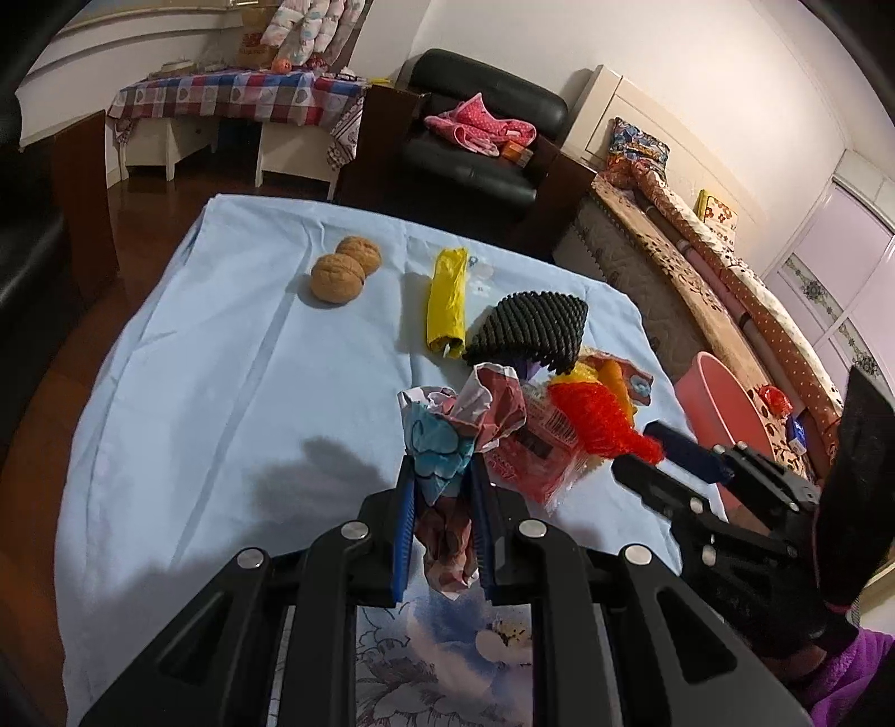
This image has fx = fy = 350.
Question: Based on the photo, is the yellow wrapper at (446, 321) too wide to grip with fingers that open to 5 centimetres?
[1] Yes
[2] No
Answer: 2

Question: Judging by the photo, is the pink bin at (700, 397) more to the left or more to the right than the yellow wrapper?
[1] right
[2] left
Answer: 1

